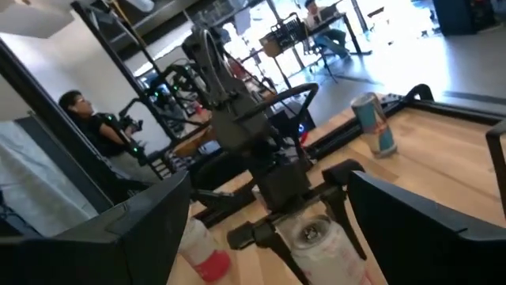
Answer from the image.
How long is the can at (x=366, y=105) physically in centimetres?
13.7 cm
